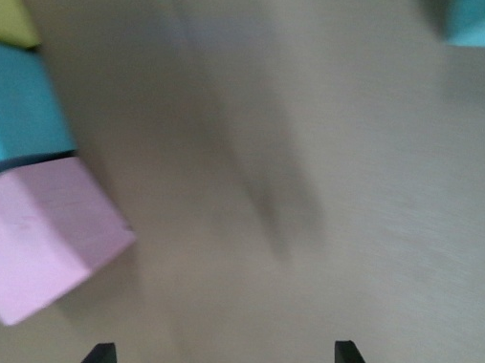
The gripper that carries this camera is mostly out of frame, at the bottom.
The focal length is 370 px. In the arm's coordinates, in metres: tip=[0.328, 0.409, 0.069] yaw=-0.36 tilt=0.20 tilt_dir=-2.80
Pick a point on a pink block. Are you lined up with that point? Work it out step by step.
Pink block: at (41, 226)
Going straight down, the gripper lands at: (250, 278)
Gap right in the picture ≈ -0.096 m
Gap up in the picture ≈ 0.047 m
Picture right, in the arm's axes = (cos(yaw), sin(yaw)) = (cos(-0.36), sin(-0.36)) = (0.936, -0.352)
Picture up, in the arm's axes = (-sin(yaw), cos(yaw)) = (0.352, 0.936)
Move = gap right · picture right + gap up · picture up = -0.096 · (0.936, -0.352) + 0.047 · (0.352, 0.936) = (-0.073, 0.078) m
Goal = tip + move = (0.328, 0.409) + (-0.073, 0.078) = (0.255, 0.487) m
Length of the move = √((-0.073)² + 0.078²) = 0.107 m
Lined up (within 0.02 m)? 0.107 ≥ 0.02, so no
